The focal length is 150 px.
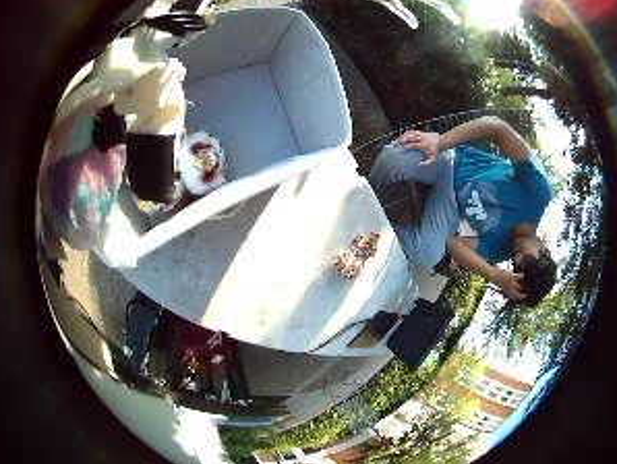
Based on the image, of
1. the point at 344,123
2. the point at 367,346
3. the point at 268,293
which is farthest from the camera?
the point at 367,346

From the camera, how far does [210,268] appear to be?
0.974ft

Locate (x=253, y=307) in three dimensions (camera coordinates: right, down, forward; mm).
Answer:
(-141, 195, 375)

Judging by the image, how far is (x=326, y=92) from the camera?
0.514ft

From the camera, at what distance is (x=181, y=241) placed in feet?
0.836

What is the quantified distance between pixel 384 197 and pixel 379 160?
0.672 metres

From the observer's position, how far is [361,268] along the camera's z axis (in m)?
0.403

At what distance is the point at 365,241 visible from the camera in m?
0.412

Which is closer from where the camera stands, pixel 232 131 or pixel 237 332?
pixel 232 131

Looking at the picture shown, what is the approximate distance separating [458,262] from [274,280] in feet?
2.462

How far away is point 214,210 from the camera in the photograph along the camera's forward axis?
135mm

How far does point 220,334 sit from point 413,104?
72.37 inches

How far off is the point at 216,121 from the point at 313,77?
0.577ft

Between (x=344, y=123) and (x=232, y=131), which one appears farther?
(x=232, y=131)

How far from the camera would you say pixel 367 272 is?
53.4cm

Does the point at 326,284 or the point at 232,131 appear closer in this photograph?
the point at 232,131

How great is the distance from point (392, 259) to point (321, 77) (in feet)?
2.134

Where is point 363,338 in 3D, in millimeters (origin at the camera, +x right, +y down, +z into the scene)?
(270, 557, 694)

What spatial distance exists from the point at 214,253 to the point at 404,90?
154.4cm

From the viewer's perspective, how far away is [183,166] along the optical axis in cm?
16.2

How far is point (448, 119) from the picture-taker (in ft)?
2.144

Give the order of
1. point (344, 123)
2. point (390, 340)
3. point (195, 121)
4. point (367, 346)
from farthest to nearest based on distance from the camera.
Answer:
point (390, 340), point (367, 346), point (195, 121), point (344, 123)

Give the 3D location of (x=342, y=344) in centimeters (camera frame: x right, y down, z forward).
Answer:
(15.3, 54.4, 65.1)
